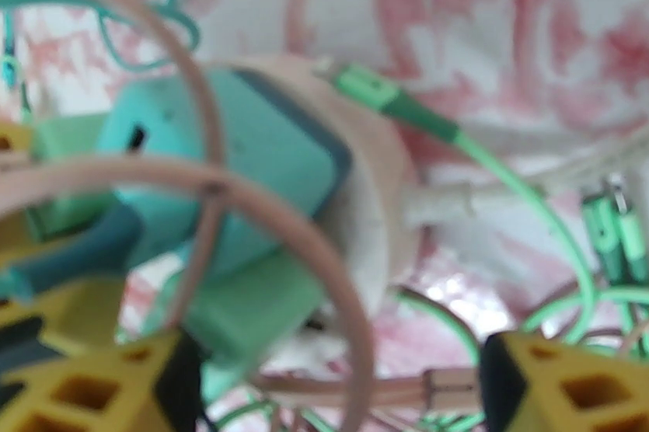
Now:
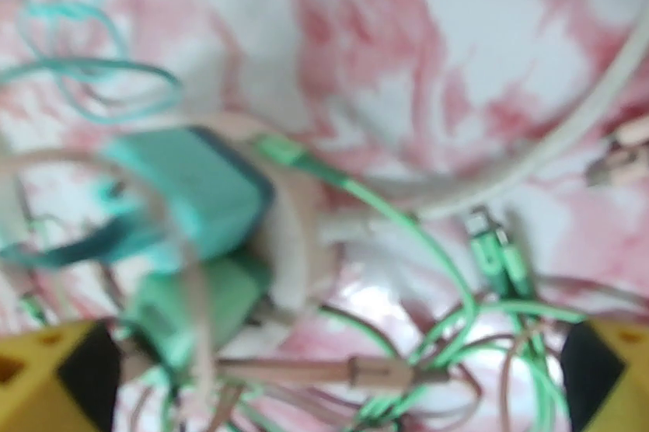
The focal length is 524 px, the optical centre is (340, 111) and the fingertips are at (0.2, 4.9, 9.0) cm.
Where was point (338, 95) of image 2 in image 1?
[424, 23]
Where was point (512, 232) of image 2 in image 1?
[632, 198]
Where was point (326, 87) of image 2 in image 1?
[409, 14]
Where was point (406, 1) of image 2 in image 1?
out of view
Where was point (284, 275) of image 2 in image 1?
[359, 267]
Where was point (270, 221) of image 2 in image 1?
[345, 197]
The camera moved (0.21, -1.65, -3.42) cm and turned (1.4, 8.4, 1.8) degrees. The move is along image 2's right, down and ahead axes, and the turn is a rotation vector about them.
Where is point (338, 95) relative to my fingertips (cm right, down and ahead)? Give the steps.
In image 1: (424, 23)
Lens distortion: small
With the camera's turn undone = (424, 23) rotated by (-1.4, -8.4, -1.8) degrees = (344, 36)
Shift in y = 36 − 95 = -59 px
Pixels from centre = 36 − 111 = -75 px
Depth = (focal length × move down − pixels from centre × move ahead) ÷ shift = (524 × (-1.65) − (-75) × (-3.42)) ÷ (-59) = (-864.6 − 256.5) ÷ (-59) = -1121.1 ÷ (-59) = 19.0 cm
Right of the camera = (x − centre x) × depth ÷ focal length = (338 − 340) × 19.0 ÷ 524 = -0.1 cm
Down from the camera = (y − centre y) × depth ÷ focal length = (95 − 111) × 19.0 ÷ 524 = -0.6 cm
From the fingertips = (right, down, depth) − fingertips = (-0.1, -0.6, 19.0) − (0.2, 4.9, 9.0) = (-0.3, -5.5, 10.0) cm
Between the fingers? no
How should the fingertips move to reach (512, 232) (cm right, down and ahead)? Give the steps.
In image 1: (632, 198)
Lens distortion: small
With the camera's turn undone = (632, 198) rotated by (-1.4, -8.4, -1.8) degrees = (542, 197)
Shift in y = 197 − 232 = -35 px
Pixels from centre = 197 − 111 = 86 px
Depth = (focal length × move down − pixels from centre × move ahead) ÷ shift = (524 × (-1.65) − 86 × (-3.42)) ÷ (-35) = (-864.6 − (-294.12)) ÷ (-35) = -570.48 ÷ (-35) = 16.3 cm
Right of the camera ≈ 5.7 cm
Down from the camera ≈ 4.0 cm
From the fingertips = (right, down, depth) − fingertips = (5.7, 4.0, 16.3) − (0.2, 4.9, 9.0) = (5.5, -0.9, 7.3) cm
Between the fingers? no
